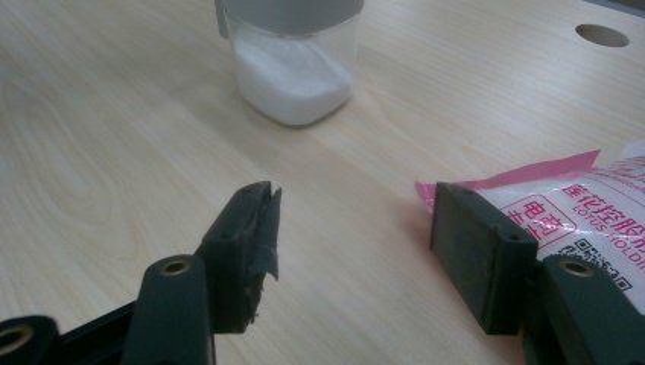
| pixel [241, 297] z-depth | 2.8 in. |
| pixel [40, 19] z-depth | 12.5 in. |
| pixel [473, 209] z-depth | 3.2 in. |
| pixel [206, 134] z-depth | 8.7 in. |
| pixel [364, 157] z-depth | 8.3 in. |
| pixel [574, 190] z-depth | 5.5 in. |
